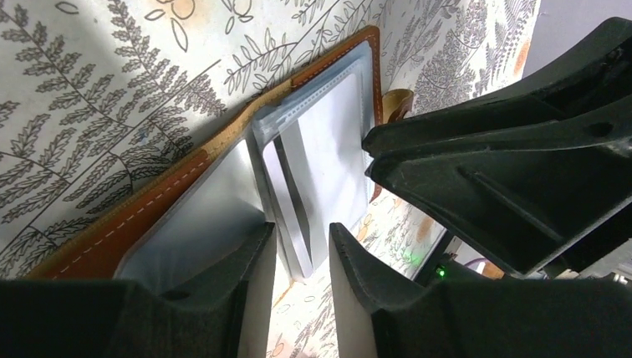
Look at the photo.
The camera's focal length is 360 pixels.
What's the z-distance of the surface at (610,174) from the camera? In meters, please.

0.133

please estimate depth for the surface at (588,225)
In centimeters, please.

13.5

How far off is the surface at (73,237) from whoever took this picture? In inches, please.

3.7

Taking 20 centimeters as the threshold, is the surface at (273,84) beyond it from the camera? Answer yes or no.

No.

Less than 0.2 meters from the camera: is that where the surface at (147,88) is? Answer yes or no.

Yes.

